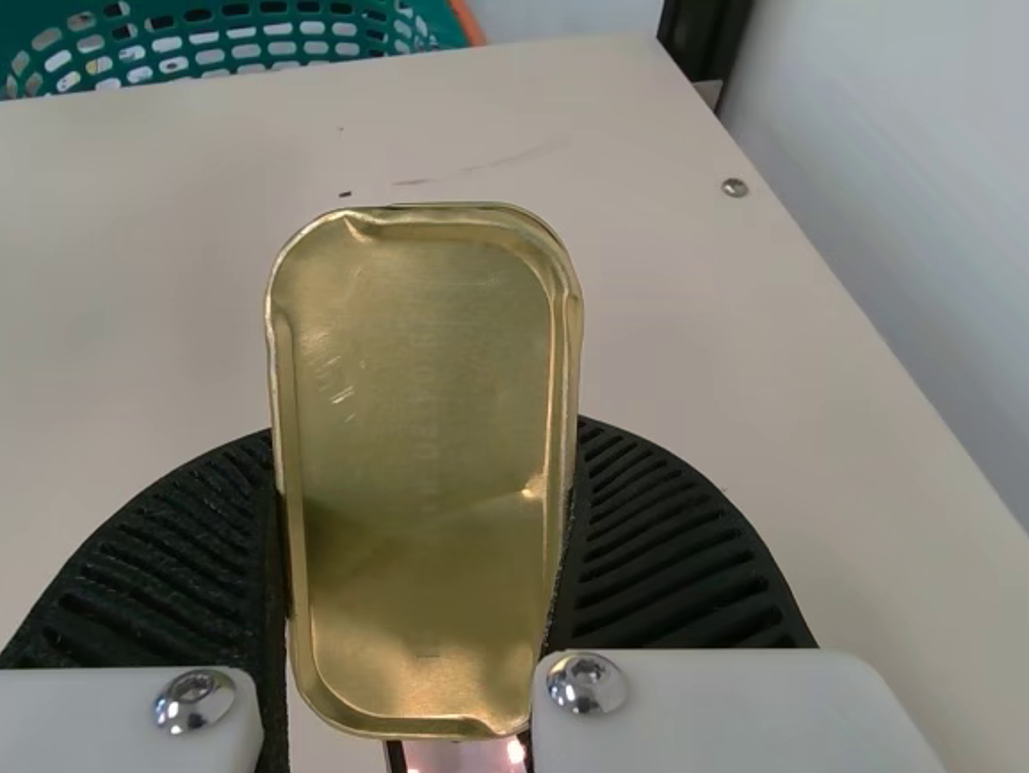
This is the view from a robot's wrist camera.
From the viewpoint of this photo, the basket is 53.3 cm away.
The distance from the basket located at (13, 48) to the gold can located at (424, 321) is 62.4 cm.
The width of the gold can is 4.3 cm.
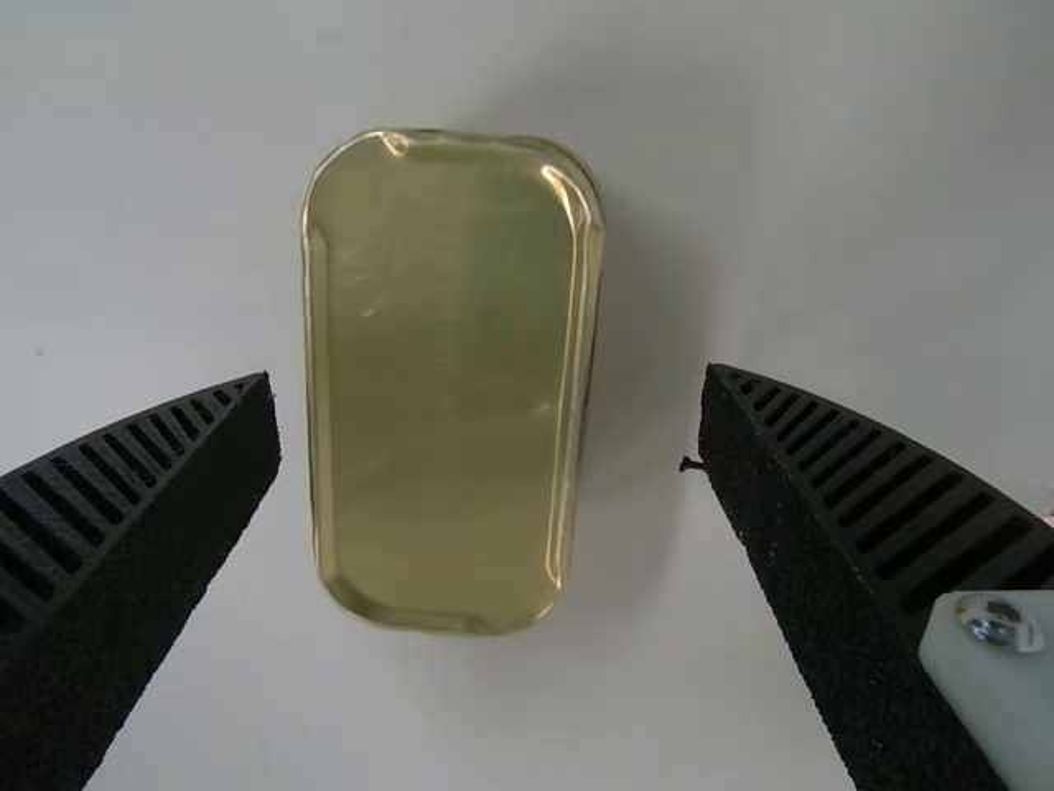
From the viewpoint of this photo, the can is 10.9 cm away.
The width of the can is 5.1 cm.
